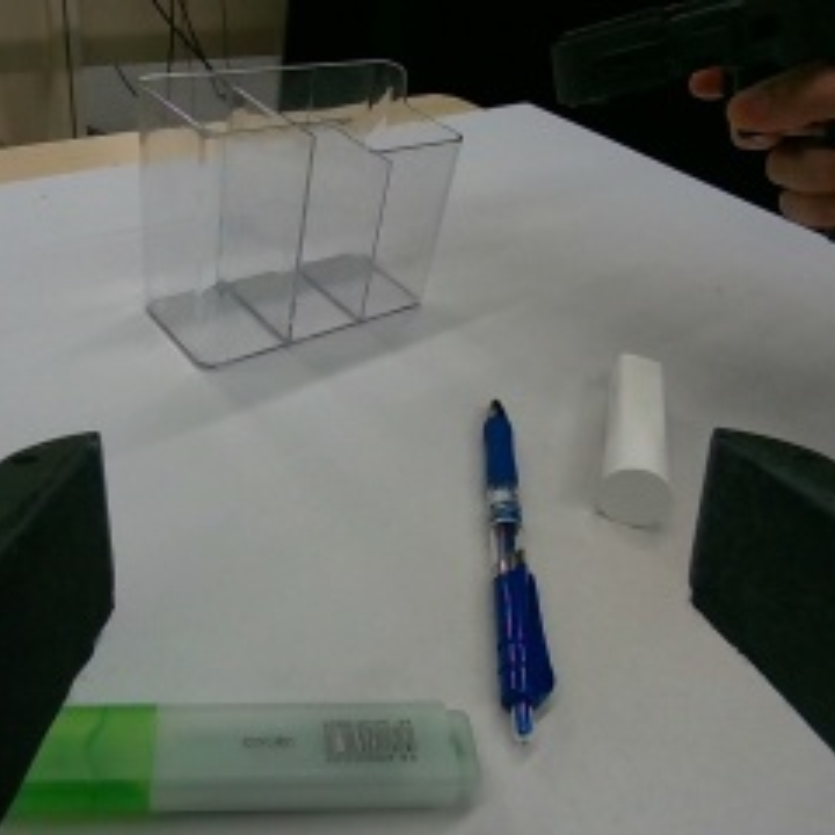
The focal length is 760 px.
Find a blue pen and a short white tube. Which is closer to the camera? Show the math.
Blue pen: pixel (509, 565), depth ≈ 24.7 cm
Short white tube: pixel (638, 436), depth ≈ 28.4 cm
Depths: 24.7 < 28.4
Answer: blue pen
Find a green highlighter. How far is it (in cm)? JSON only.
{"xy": [259, 760], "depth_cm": 17.8}
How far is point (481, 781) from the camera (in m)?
0.197
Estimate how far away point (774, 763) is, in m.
0.213
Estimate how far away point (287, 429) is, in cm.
29.3
